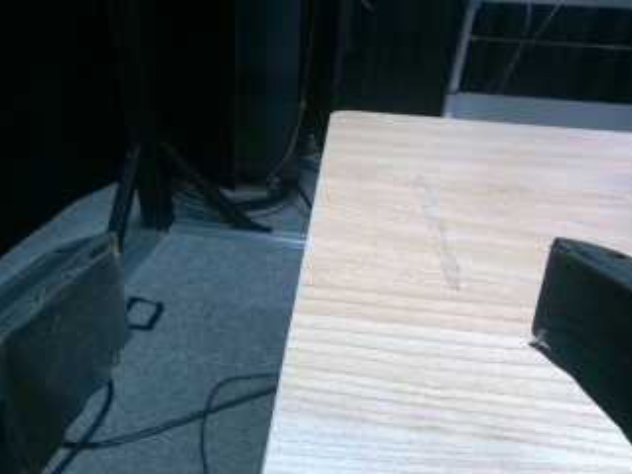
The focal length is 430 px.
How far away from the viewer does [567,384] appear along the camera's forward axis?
0.560 feet

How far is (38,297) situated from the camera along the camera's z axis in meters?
0.064

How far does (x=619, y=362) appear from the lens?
74 mm

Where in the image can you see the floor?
(198, 326)

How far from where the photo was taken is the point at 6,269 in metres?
0.797

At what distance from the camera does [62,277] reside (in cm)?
7.0

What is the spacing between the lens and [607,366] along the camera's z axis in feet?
0.252

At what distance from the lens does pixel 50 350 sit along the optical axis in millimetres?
64
